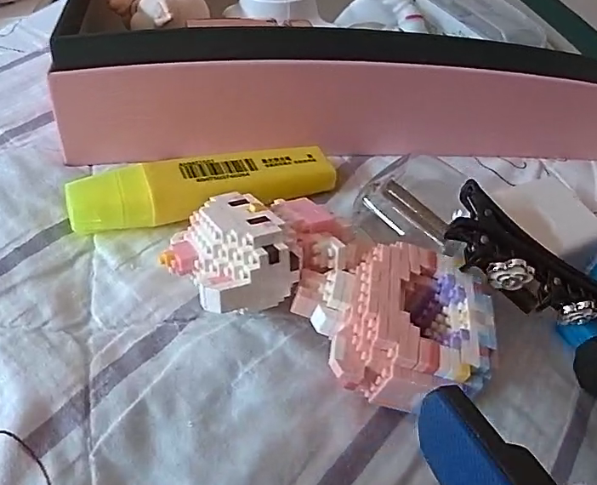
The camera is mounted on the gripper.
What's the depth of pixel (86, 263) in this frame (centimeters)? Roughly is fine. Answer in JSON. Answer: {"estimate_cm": 16}
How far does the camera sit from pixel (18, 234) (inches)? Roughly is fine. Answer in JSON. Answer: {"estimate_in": 7}
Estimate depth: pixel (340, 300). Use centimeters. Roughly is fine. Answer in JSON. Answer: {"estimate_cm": 14}
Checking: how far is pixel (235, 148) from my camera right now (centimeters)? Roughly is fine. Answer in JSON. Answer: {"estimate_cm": 21}
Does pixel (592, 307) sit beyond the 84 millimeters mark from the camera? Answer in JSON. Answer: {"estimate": true}
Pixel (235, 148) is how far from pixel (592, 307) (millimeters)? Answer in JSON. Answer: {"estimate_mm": 150}
